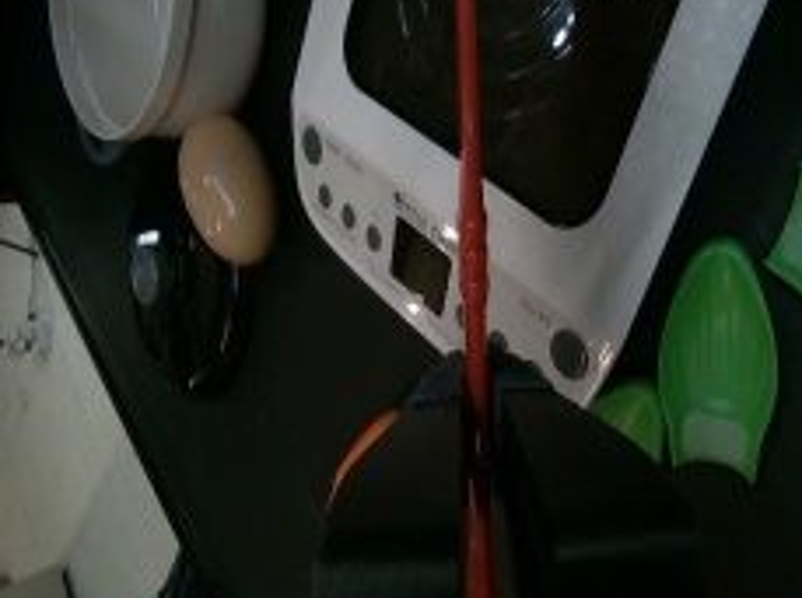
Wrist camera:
1. How wide is the egg at (x=229, y=187) where the fingers would close on it (centimetres)?
3.8 centimeters.
2. The white hotplate at (x=579, y=22) is how far from the egg at (x=229, y=187) (centimetres)?
16.9 centimeters.
